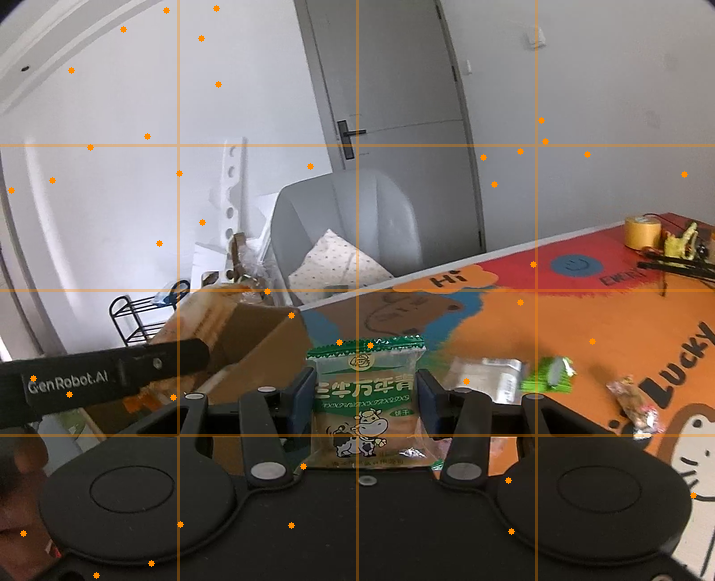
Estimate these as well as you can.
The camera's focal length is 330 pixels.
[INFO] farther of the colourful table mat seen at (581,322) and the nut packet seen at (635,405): the colourful table mat
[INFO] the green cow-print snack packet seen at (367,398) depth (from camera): 12.2 cm
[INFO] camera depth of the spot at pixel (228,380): 22.7 cm
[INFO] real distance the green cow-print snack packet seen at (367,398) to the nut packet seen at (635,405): 24.5 cm
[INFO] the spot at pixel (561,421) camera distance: 7.4 cm
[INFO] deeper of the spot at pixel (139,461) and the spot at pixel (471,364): the spot at pixel (471,364)
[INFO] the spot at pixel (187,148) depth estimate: 162.6 cm
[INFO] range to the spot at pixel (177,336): 17.1 cm
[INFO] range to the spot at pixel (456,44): 154.4 cm
